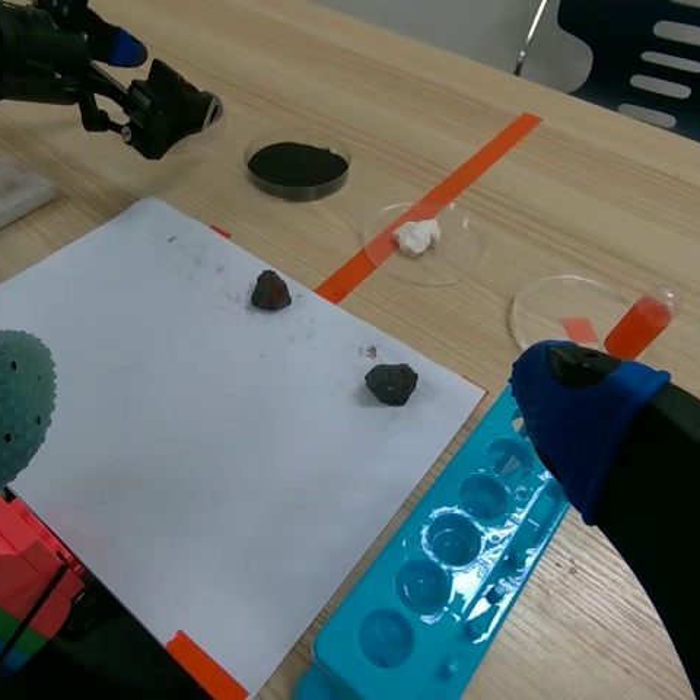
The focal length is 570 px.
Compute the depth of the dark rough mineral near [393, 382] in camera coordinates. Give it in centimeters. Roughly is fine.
Approximately 33 centimeters

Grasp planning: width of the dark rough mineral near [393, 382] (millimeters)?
Approximately 26 millimeters

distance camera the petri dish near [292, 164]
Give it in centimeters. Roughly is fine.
Approximately 48 centimeters

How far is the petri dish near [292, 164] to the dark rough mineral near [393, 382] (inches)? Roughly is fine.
Approximately 9 inches

